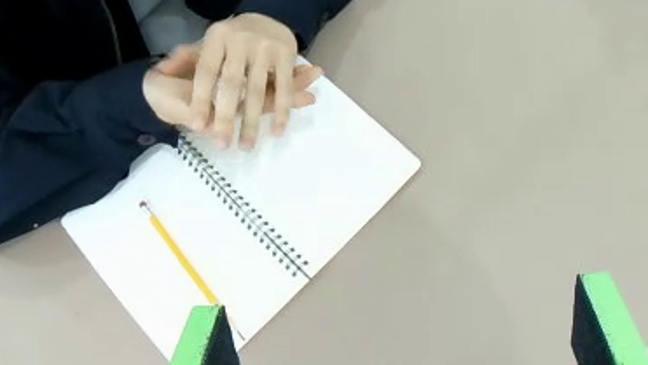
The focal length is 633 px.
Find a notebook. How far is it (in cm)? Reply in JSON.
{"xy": [243, 235], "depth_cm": 54.9}
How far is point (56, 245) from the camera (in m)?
0.564
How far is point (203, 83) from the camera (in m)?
0.496
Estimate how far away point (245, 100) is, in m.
0.508
